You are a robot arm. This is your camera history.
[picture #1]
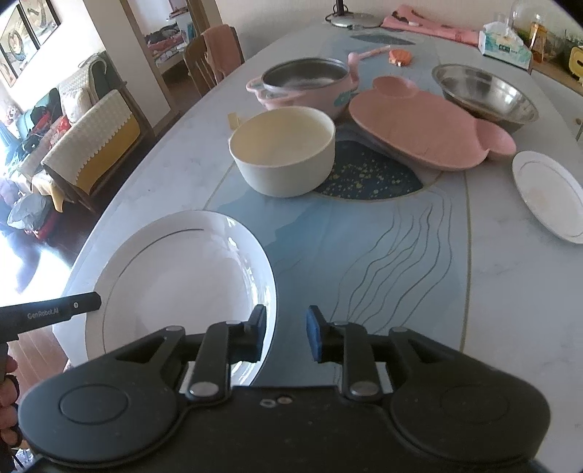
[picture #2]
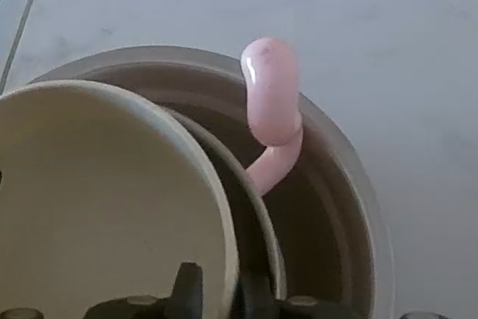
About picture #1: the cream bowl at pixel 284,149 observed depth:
313 mm
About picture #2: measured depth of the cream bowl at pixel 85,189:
167 mm
